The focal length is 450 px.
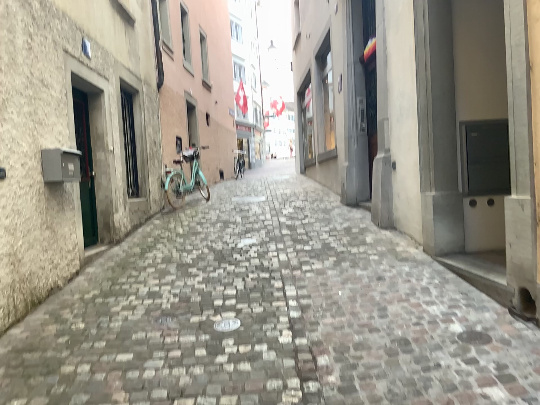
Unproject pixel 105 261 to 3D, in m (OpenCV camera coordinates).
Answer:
(-1.70, 0.63, 4.79)

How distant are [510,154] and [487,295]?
3.33 feet

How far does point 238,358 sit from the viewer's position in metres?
2.62

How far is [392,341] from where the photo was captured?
2.66 m

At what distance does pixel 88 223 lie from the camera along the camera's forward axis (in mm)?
4773

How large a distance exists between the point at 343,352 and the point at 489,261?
1879 millimetres

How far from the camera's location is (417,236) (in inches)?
182

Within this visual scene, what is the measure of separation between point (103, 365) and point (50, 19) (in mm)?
3235

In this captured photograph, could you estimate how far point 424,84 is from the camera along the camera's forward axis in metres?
4.14

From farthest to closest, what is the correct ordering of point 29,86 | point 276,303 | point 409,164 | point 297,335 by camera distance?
point 409,164 > point 29,86 > point 276,303 > point 297,335

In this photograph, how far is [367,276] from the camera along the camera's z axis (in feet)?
12.6

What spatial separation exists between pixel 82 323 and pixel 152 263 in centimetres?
147

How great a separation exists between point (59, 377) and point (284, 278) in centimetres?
201

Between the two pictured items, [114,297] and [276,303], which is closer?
[276,303]

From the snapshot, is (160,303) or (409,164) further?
(409,164)

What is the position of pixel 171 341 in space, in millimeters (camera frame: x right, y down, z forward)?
(-603, 886, 2867)

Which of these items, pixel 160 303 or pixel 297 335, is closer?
pixel 297 335

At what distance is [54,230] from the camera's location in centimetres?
402

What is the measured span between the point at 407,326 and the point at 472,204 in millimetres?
1894

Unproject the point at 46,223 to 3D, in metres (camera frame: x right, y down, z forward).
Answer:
(-1.88, 0.18, 3.87)

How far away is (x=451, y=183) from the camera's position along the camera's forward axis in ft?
13.6

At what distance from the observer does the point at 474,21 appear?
4.16 meters

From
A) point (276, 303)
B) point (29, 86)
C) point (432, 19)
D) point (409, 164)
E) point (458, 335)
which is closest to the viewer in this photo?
point (458, 335)
